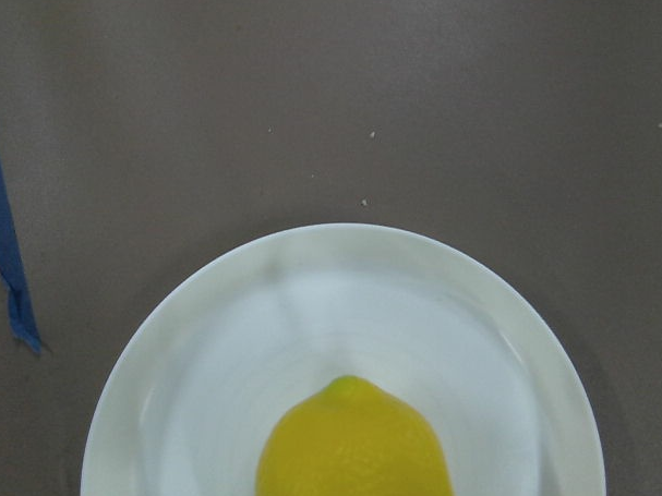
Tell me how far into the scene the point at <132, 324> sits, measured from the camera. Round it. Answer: 21 cm
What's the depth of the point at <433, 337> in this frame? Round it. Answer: 20 cm
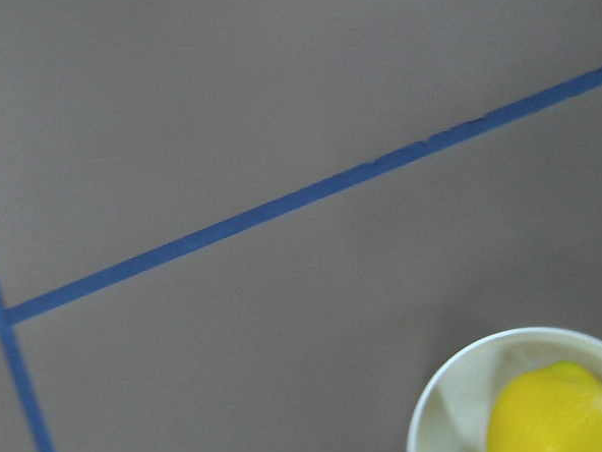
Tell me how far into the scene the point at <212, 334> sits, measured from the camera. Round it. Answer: 27 cm
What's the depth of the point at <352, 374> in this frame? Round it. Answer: 26 cm
